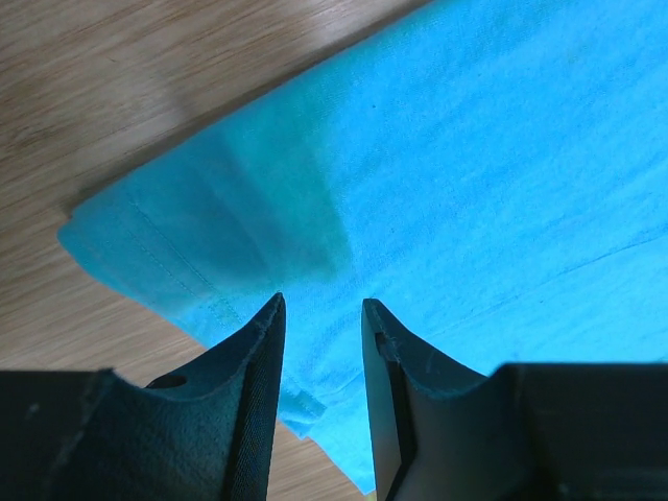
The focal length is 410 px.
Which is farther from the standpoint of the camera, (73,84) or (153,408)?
(73,84)

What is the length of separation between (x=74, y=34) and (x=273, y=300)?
8.9 centimetres

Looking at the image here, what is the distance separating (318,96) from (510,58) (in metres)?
0.059

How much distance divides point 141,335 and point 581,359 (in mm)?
257

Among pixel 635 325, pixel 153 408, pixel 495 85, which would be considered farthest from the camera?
pixel 635 325

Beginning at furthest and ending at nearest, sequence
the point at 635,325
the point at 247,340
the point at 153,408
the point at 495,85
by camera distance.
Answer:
1. the point at 635,325
2. the point at 495,85
3. the point at 247,340
4. the point at 153,408

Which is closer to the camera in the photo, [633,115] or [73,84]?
[73,84]

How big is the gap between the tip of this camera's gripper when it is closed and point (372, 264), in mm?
27

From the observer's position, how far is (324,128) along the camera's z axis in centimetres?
12.3

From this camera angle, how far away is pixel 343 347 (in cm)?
19.4

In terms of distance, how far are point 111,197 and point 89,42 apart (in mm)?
42

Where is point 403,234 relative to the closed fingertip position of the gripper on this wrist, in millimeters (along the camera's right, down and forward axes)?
(30, -25, 9)

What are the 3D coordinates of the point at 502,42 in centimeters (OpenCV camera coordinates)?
(4.9, -6.1, 11.8)

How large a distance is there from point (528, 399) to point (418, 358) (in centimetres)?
5.6

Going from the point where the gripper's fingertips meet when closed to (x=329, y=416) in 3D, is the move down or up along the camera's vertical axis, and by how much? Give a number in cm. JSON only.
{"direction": "down", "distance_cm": 7.3}

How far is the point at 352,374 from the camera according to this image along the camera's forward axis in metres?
0.207

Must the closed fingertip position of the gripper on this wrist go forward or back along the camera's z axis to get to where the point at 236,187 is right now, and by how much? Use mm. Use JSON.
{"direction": "back", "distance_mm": 21}

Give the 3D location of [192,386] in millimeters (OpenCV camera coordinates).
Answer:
(-24, 23, 69)

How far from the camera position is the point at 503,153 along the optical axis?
0.144 metres

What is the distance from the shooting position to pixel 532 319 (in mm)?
217

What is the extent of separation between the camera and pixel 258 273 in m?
0.153

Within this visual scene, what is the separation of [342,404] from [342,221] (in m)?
0.119

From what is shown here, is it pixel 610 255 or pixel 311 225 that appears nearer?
pixel 311 225

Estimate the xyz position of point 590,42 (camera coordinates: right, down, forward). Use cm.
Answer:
(7.8, -6.5, 12.4)

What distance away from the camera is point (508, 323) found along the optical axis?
21.4cm

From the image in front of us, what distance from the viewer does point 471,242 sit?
0.555ft

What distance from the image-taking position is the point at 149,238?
131mm
